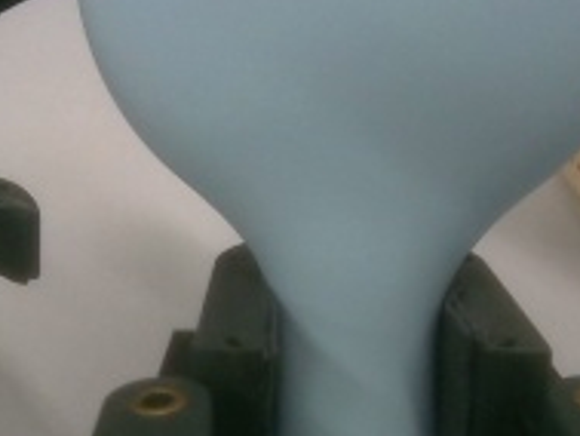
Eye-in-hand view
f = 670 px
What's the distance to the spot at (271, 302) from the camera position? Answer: ~83 mm
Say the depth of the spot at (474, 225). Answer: ~83 mm
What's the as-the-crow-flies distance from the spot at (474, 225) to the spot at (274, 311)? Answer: ~27 mm
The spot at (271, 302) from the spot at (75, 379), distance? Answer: ~159 mm
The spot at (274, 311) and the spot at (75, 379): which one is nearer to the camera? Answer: The spot at (274, 311)
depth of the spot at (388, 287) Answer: ~80 mm
